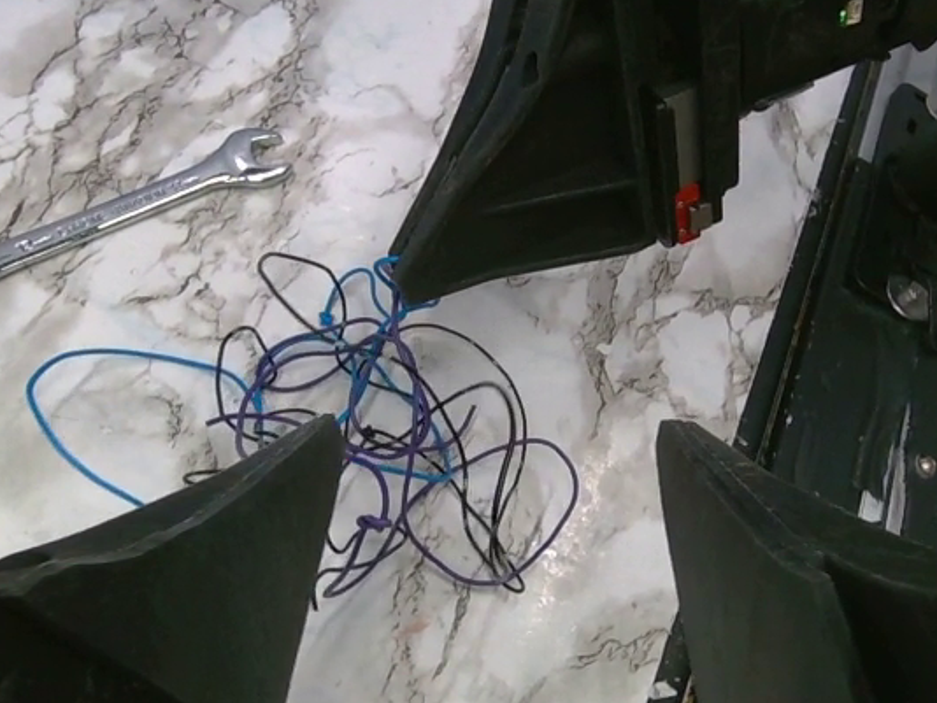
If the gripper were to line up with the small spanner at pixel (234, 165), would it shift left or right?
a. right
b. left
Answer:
b
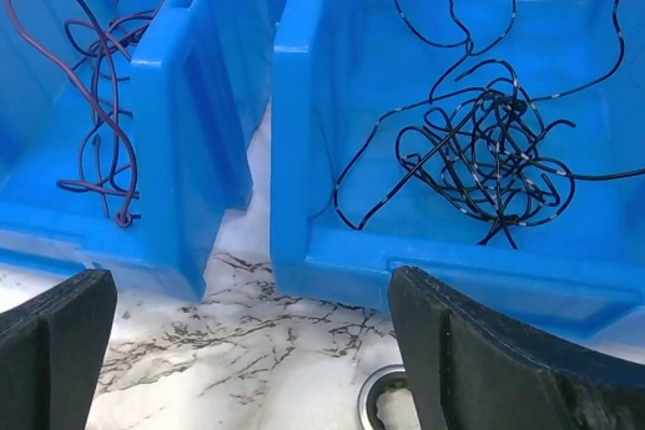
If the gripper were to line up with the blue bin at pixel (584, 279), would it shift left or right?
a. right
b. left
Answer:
a
